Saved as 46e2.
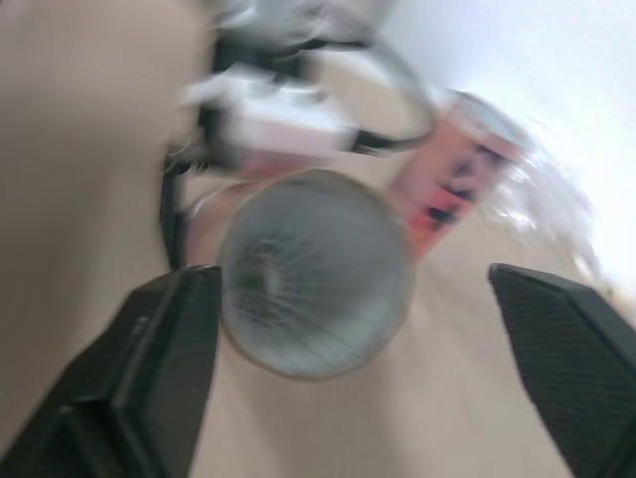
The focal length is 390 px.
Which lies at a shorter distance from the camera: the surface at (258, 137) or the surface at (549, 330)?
The surface at (549, 330).
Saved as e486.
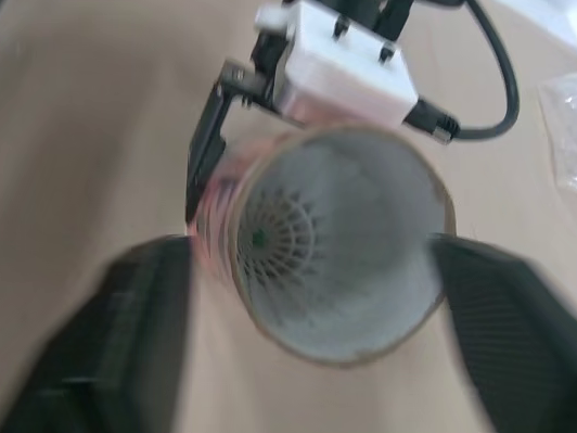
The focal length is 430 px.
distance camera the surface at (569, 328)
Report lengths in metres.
Approximately 0.065 meters.
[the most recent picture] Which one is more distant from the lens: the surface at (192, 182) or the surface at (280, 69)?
The surface at (192, 182).
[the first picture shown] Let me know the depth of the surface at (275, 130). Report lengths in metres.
Approximately 0.162 meters.
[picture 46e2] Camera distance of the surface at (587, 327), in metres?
Approximately 0.067 meters.
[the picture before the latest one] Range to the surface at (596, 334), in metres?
Approximately 0.065 meters.
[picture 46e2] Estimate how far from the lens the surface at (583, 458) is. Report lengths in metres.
Approximately 0.069 meters.
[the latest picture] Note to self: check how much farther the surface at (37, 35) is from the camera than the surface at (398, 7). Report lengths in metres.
Approximately 0.052 meters.
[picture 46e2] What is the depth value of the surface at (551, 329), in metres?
Approximately 0.077 meters.
